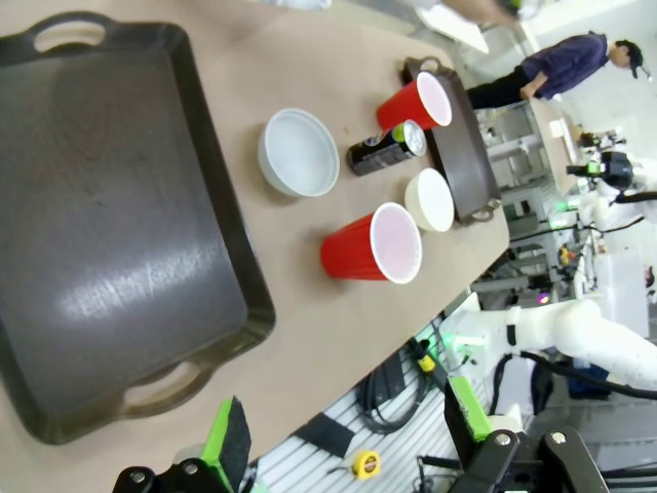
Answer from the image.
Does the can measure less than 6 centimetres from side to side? yep
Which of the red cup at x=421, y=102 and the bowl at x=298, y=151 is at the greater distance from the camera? the red cup
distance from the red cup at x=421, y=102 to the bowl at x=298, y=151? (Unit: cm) around 22.9 centimetres
